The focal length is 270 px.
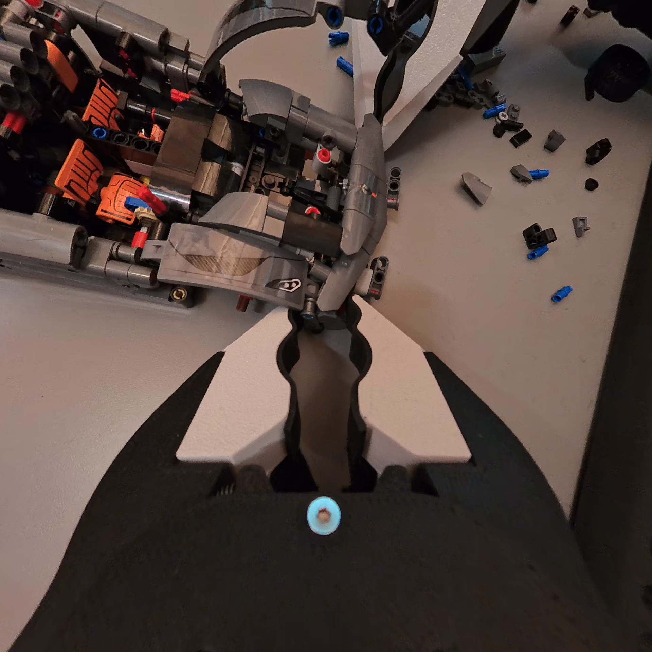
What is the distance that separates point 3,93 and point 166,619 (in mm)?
154

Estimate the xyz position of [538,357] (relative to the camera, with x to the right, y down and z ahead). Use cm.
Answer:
(13.2, 2.0, 17.0)

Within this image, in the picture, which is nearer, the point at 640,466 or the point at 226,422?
the point at 226,422

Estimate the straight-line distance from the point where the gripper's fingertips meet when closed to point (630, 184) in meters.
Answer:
0.264

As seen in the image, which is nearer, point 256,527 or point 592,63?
point 256,527

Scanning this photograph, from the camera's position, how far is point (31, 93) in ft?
0.317

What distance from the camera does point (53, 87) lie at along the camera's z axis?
10.6 centimetres

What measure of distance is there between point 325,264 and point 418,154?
129 mm

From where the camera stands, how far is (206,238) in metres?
0.104

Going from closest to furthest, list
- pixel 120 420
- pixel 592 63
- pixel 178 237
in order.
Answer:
pixel 178 237 → pixel 120 420 → pixel 592 63

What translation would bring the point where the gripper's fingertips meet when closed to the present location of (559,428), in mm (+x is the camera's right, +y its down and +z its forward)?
(138, 76, 11)

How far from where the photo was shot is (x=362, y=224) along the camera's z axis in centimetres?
11.9

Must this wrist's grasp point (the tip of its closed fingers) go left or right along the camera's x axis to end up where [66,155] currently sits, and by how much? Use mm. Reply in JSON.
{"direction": "left", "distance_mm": 112}

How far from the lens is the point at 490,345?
167 mm

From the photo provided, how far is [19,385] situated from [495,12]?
275mm

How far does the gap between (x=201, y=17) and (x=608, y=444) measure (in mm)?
369

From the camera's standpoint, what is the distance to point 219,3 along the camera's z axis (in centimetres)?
18.9

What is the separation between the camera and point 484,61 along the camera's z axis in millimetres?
205

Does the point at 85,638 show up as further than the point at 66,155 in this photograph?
No

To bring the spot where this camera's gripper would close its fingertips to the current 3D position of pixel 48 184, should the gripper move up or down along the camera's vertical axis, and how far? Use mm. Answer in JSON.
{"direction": "up", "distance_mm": 43}

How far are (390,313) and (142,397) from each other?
136 mm

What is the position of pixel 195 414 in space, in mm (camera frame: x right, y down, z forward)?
(-35, 23, 72)

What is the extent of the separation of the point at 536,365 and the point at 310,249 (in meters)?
0.158

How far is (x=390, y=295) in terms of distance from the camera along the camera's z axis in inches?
6.45

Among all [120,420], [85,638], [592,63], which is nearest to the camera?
[85,638]

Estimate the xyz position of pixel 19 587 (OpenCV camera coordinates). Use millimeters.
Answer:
(-124, 106, 111)

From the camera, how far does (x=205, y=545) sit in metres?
0.045
